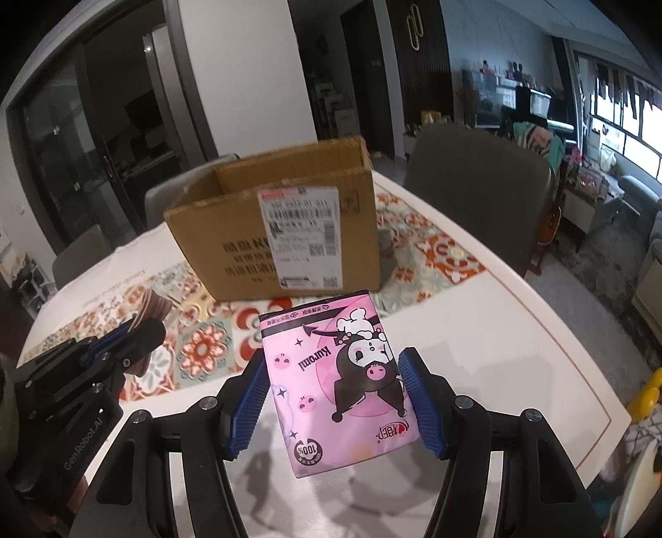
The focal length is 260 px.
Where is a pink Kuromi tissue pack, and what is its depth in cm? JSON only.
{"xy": [343, 406], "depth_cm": 8.4}
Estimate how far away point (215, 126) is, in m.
1.100
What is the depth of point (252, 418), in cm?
8.2
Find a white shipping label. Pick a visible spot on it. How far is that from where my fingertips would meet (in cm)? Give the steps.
Where the fingertips would meet: at (336, 355), depth ≈ 12.9 cm
White shipping label: at (302, 217), depth ≈ 22.8 cm
Ahead = object depth - fingertip depth = 22.8 - 12.9 = 9.9 cm
Right of the fingertips ≈ -3.1 cm
Down from the fingertips ≈ -9.9 cm
Straight-line distance = √(ahead² + right² + down²) = √(9.9² + (-3.1)² + (-9.9)²) = 14.3 cm
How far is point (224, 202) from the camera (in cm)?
21.8
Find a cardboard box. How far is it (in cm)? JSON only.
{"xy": [214, 221], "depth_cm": 23.3}
